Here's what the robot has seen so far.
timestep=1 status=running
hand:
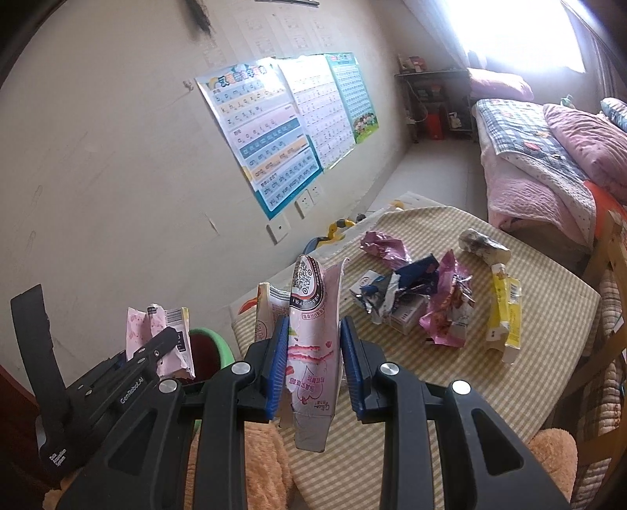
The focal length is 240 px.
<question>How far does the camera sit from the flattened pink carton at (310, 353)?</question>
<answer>4.1 inches</answer>
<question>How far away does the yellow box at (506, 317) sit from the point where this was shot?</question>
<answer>8.6 inches</answer>
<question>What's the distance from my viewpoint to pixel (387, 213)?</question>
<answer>20.6 inches</answer>
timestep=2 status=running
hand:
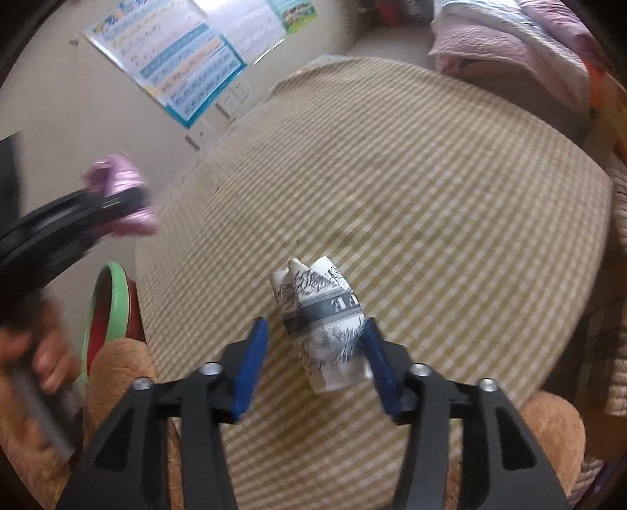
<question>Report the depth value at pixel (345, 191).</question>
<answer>8.1 inches</answer>
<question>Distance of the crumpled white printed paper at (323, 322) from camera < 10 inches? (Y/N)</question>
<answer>Y</answer>
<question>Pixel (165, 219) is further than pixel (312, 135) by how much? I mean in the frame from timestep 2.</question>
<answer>3.0 inches</answer>
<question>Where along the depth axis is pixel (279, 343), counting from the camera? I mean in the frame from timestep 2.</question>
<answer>7.1 inches</answer>
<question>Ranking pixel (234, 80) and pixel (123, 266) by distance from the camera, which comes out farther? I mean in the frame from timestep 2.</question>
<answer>pixel (234, 80)</answer>
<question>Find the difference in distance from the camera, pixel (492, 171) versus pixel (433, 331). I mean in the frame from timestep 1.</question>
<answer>11.2 inches</answer>
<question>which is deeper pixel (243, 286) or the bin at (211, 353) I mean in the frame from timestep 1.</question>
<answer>pixel (243, 286)</answer>
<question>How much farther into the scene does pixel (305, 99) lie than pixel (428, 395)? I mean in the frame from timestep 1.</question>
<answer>32.3 inches</answer>
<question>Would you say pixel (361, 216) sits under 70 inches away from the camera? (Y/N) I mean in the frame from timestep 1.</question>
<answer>Y</answer>
